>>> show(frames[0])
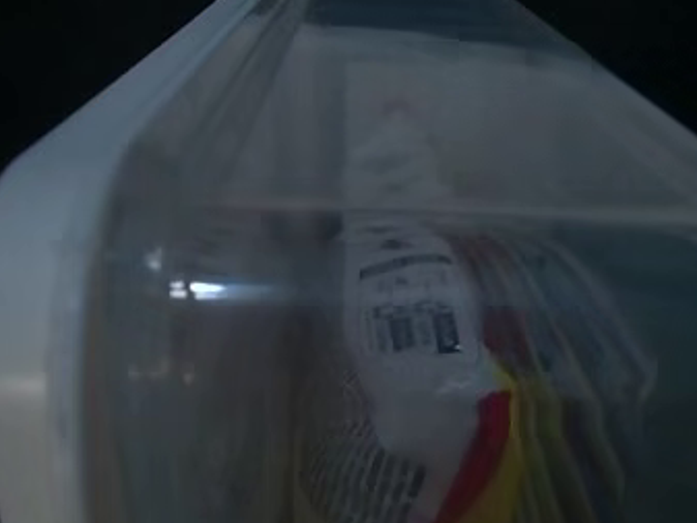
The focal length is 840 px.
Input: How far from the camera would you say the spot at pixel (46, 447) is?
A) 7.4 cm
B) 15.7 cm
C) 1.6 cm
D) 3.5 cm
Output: A
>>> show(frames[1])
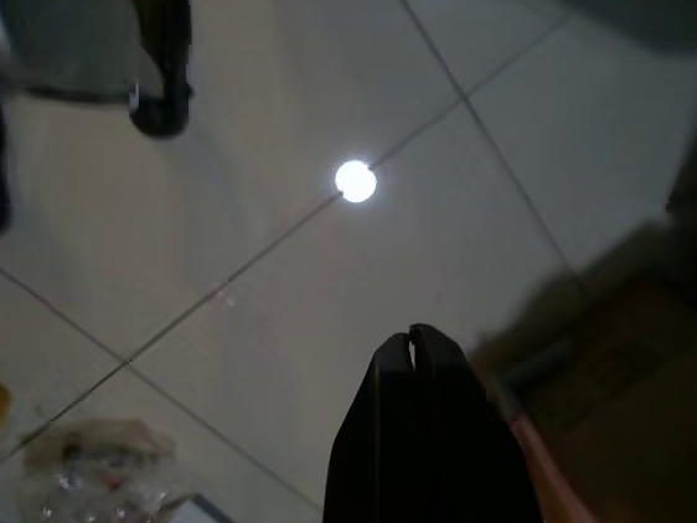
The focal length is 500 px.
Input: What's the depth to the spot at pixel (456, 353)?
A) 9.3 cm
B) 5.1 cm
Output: A
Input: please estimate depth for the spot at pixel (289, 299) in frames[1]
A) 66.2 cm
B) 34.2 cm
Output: A
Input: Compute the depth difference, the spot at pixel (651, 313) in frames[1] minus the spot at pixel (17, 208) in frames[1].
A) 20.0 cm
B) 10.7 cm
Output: B
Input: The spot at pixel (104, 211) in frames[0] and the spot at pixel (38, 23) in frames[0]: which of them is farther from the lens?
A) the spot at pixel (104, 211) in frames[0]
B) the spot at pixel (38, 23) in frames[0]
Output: B
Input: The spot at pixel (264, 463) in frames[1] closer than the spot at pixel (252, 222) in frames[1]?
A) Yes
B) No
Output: B
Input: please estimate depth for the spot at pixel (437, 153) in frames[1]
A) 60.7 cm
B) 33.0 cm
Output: A
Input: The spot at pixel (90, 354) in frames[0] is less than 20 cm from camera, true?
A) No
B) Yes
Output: B
